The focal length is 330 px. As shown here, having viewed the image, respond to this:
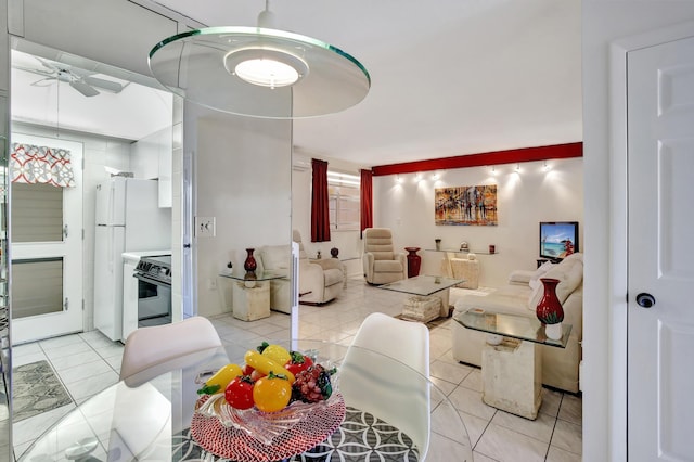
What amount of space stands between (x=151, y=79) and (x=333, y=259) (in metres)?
4.07

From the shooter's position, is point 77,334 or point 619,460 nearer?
point 619,460

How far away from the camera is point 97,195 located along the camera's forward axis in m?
1.98

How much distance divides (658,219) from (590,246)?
28 centimetres

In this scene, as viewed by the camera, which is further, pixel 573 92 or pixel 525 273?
pixel 525 273

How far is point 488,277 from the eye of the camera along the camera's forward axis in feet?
20.5

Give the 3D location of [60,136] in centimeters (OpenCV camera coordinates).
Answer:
(-151, -50, 174)

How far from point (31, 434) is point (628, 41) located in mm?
3278

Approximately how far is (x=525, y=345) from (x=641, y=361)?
2.38 ft

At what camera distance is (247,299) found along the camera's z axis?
2514 mm

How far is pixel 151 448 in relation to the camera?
105 centimetres

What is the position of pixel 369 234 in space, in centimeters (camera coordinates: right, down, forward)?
(45, 8, 669)

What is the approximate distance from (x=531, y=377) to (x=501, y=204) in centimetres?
462

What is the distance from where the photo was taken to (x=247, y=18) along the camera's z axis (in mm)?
1991

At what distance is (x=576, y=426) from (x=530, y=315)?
76cm

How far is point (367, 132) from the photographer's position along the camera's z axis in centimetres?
479

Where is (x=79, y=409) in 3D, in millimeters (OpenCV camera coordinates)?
(-985, 658, 1219)

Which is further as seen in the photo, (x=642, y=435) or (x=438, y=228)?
(x=438, y=228)

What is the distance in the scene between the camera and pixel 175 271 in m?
2.13

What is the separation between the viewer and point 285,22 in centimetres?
203

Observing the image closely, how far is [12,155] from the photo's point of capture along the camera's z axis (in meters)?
1.45

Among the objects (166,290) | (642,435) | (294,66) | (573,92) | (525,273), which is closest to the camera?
(294,66)

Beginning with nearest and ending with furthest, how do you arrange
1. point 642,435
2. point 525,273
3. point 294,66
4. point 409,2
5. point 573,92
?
point 294,66, point 642,435, point 409,2, point 573,92, point 525,273
